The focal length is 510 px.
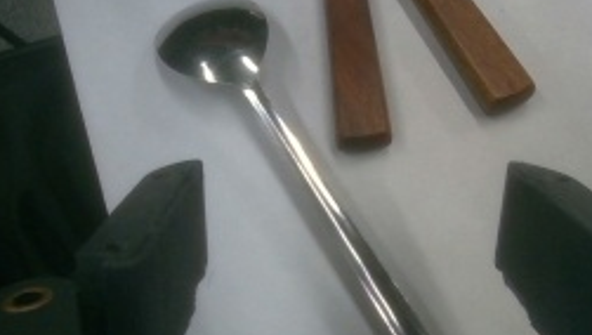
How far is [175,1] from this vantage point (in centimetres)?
18.8

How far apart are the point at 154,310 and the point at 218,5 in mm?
128

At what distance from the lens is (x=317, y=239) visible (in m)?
0.15

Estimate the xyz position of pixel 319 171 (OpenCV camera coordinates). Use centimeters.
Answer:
(0.7, 0.1, 15.6)

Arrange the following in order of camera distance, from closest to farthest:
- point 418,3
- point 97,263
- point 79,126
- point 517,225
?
point 97,263 → point 517,225 → point 418,3 → point 79,126

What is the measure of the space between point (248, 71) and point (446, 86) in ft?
0.20

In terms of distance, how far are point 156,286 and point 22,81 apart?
0.25 meters

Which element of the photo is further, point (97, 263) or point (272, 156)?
point (272, 156)

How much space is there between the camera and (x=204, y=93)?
172 mm

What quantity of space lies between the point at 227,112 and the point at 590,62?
0.12 metres

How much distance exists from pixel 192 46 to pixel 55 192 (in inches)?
4.25

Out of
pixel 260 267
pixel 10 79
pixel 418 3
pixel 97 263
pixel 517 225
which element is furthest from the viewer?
pixel 10 79

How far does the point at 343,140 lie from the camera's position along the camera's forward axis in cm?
15.0

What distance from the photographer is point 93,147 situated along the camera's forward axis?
169 mm

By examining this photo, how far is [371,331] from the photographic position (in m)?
0.14

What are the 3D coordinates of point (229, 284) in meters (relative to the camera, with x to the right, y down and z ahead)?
(-0.019, 0.033, 0.146)

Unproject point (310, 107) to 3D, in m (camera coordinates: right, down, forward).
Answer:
(0.005, -0.019, 0.165)

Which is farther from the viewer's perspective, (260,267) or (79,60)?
(79,60)

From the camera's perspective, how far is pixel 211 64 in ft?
0.53

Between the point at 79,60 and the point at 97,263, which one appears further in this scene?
the point at 79,60

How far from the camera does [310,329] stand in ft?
0.46

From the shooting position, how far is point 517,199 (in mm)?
91

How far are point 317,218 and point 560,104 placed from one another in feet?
0.27
